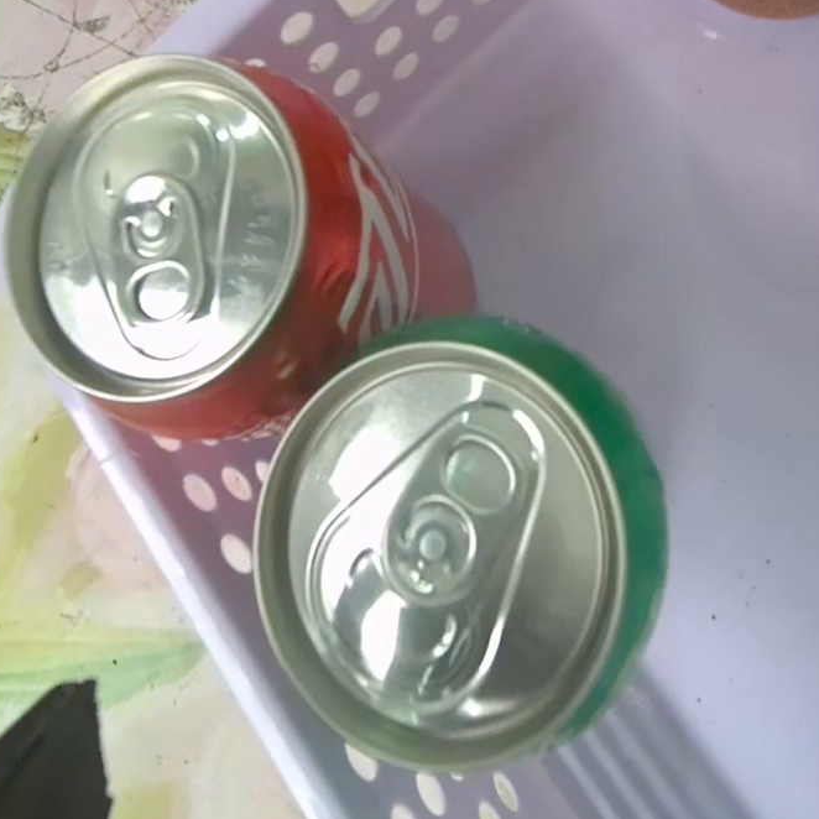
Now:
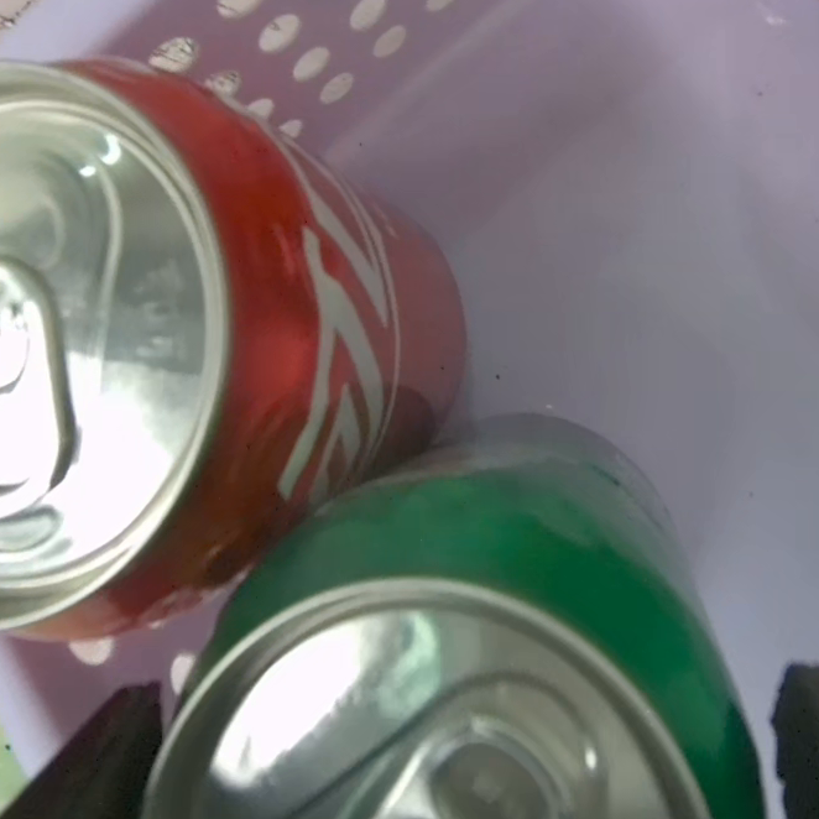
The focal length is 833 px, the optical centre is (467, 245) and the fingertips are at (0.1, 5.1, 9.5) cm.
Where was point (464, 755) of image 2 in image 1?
[460, 449]
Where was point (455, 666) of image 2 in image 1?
[453, 399]
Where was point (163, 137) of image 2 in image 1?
[267, 98]
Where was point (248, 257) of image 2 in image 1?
[317, 174]
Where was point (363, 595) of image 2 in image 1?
[392, 356]
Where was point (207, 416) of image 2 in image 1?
[292, 267]
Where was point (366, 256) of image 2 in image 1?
[393, 193]
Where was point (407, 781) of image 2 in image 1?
[425, 468]
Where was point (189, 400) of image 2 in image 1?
[281, 259]
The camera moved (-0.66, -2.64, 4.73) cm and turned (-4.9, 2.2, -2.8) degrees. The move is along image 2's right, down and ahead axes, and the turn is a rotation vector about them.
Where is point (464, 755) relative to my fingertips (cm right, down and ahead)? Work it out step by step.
Match in image 1: (460, 449)
Lens distortion: small
With the camera's turn undone = (460, 449) rotated by (4.9, -2.2, 2.8) degrees = (420, 374)
Parallax in y = 374 - 755 = -381 px
Pixels from centre = 374 - 245 = 129 px
Depth = (focal length · move down - pixels from centre · move ahead) / parallax = (833 · (-2.64) - 129 · 4.73) / (-381) = (-2199.12 - 610.17) / (-381) = -2809.29 / (-381) = 7.4 cm
Right of the camera ≈ 0.0 cm
Down from the camera ≈ 4.2 cm
Offset = (right, down, depth) - fingertips = (0.0, 4.2, 7.4) - (0.1, 5.1, 9.5) = (-0.1, -0.9, -2.1) cm
Is that point where the fingertips would close? maybe
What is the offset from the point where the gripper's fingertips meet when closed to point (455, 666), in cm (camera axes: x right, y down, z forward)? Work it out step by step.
Match in image 1: (453, 399)
Lens distortion: small
With the camera's turn undone = (453, 399) rotated by (4.9, -2.2, 2.8) degrees = (416, 325)
Parallax in y = 325 - 666 = -341 px
Pixels from centre = 325 - 245 = 80 px
Depth = (focal length · move down - pixels from centre · move ahead) / parallax = (833 · (-2.64) - 80 · 4.73) / (-341) = (-2199.12 - 378.4) / (-341) = -2577.52 / (-341) = 7.6 cm
Right of the camera ≈ -0.1 cm
Down from the camera ≈ 3.6 cm
Offset = (right, down, depth) - fingertips = (-0.1, 3.6, 7.6) - (0.1, 5.1, 9.5) = (-0.2, -1.5, -1.9) cm
Is that point where the fingertips would close? no
